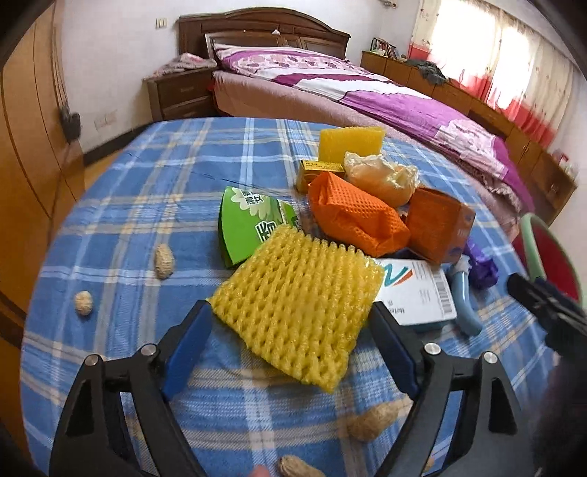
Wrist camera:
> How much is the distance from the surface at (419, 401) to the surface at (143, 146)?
36.6 centimetres.
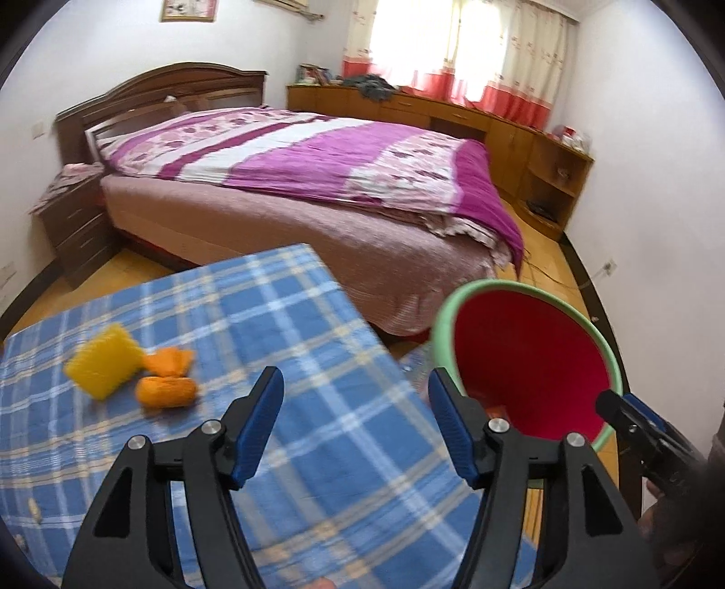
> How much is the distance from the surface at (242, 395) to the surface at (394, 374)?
13.8 centimetres.
